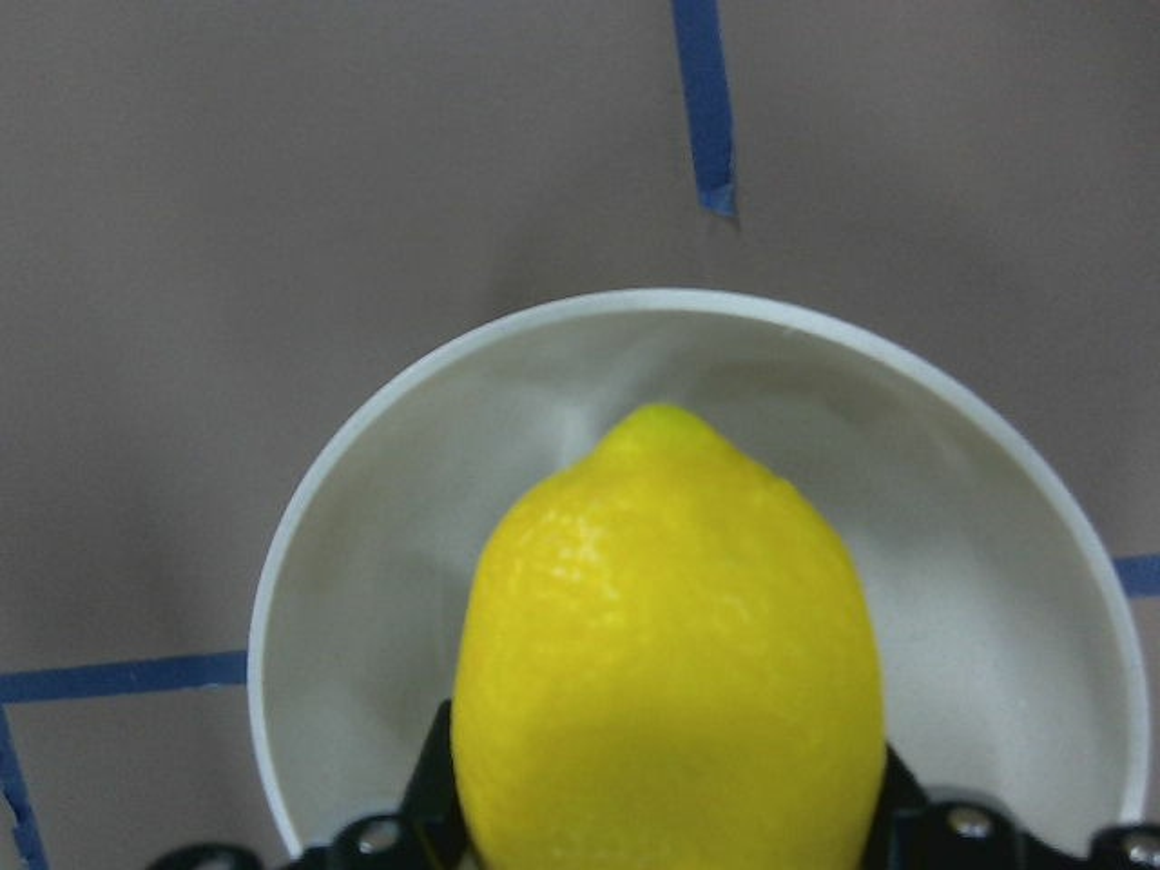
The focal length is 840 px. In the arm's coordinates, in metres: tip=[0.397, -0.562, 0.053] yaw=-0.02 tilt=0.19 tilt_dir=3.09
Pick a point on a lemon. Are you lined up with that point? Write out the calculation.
Lemon: pixel (666, 707)
Where the gripper would land: (670, 640)
Offset right in the image ~ 0.008 m
Offset up in the image ~ 0.024 m, after correcting for the viewing angle (in raw pixels, the point is below the landing spot)
Image right, in the arm's axes = (cos(yaw), sin(yaw)) = (cos(-0.02), sin(-0.02)) = (1.000, -0.020)
Image up, in the arm's axes = (-sin(yaw), cos(yaw)) = (0.020, 1.000)
Move = offset right * image right + offset up * image up = 0.008 * (1.000, -0.020) + 0.024 * (0.020, 1.000) = (0.008, 0.024) m
Goal = tip + move = (0.397, -0.562) + (0.008, 0.024) = (0.405, -0.538) m
Length of the move = sqrt(0.008**2 + 0.024**2) = 0.025 m
Lined up (within 0.02 m)? 0.025 >= 0.02, so no
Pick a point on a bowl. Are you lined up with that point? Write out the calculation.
Bowl: pixel (1017, 702)
Where the gripper would land: (670, 640)
Offset right in the image ~ 0.074 m
Offset up in the image ~ -0.001 m
Image right, in the arm's axes = (cos(yaw), sin(yaw)) = (cos(-0.02), sin(-0.02)) = (1.000, -0.020)
Image up, in the arm's axes = (-sin(yaw), cos(yaw)) = (0.020, 1.000)
Move = offset right * image right + offset up * image up = 0.074 * (1.000, -0.020) + (-0.001) * (0.020, 1.000) = (0.074, -0.002) m
Goal = tip + move = (0.397, -0.562) + (0.074, -0.002) = (0.471, -0.564) m
Length of the move = sqrt(0.074**2 + (-0.002)**2) = 0.074 m
Lined up (within 0.02 m)? 0.074 >= 0.02, so no
